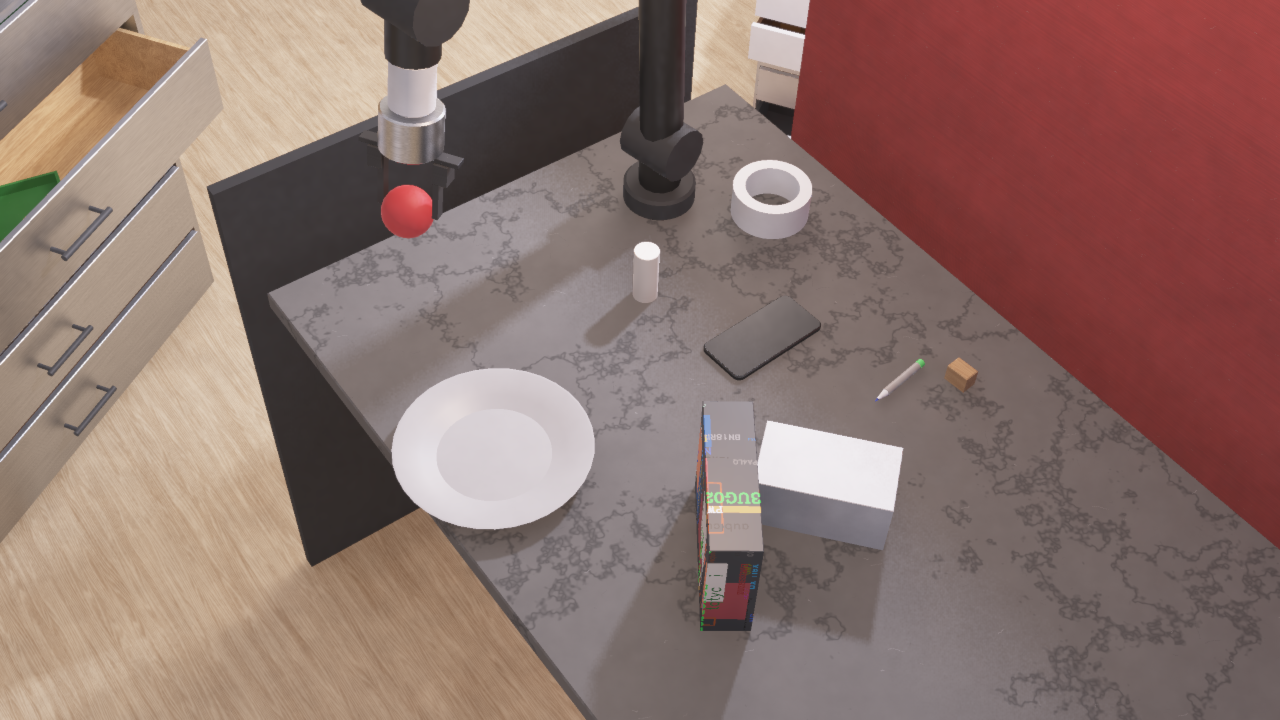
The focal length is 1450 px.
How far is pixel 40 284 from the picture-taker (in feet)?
7.27

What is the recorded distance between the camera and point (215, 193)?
188.3 centimetres

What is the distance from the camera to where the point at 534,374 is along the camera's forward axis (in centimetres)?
181.3

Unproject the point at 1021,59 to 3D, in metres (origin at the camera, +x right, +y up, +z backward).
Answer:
(0.506, 0.398, -1.926)

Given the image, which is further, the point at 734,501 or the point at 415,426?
the point at 415,426

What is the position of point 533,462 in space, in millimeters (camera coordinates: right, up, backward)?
(-128, -123, -1745)

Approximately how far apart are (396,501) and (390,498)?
0.02 m

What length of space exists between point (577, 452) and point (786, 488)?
264mm

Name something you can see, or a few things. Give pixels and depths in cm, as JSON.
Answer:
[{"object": "phone", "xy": [761, 337], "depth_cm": 188.0}]

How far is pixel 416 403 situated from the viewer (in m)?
1.78

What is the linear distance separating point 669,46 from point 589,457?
526mm

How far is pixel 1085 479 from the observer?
1755mm

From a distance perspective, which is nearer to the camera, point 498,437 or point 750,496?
point 750,496

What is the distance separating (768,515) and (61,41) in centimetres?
141.4

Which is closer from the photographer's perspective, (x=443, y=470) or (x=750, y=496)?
(x=750, y=496)

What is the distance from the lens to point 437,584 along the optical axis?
8.309 feet

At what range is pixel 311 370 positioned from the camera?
7.271 feet

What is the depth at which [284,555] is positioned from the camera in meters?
2.56
